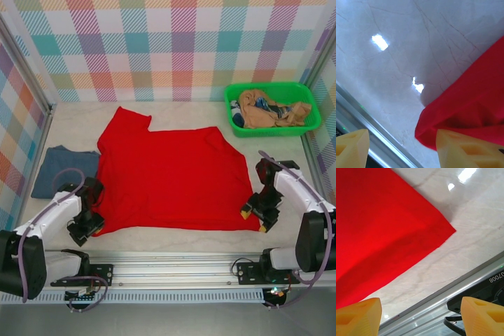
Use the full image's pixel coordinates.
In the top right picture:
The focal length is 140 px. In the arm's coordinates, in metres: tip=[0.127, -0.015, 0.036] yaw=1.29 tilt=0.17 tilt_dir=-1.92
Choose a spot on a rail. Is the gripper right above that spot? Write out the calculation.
Rail: at (344, 105)
Where the gripper would land: (407, 112)
Error right in the picture ≈ -0.071 m
Error up in the picture ≈ -0.012 m (measured parallel to the ground, though from here the point appears above the landing spot)
Picture right, in the arm's axes = (cos(yaw), sin(yaw)) = (cos(1.29), sin(1.29)) = (0.277, 0.961)
Picture up, in the arm's axes = (-sin(yaw), cos(yaw)) = (-0.961, 0.277)
Move = error right × picture right + error up × picture up = -0.071 × (0.277, 0.961) + (-0.012) × (-0.961, 0.277) = (-0.008, -0.072) m
Target = tip + move = (0.127, -0.015) + (-0.008, -0.072) = (0.119, -0.087) m
Distance to move = √((-0.008)² + (-0.072)²) = 0.072 m
Lined up (within 0.02 m)? 0.072 ≥ 0.02, so no
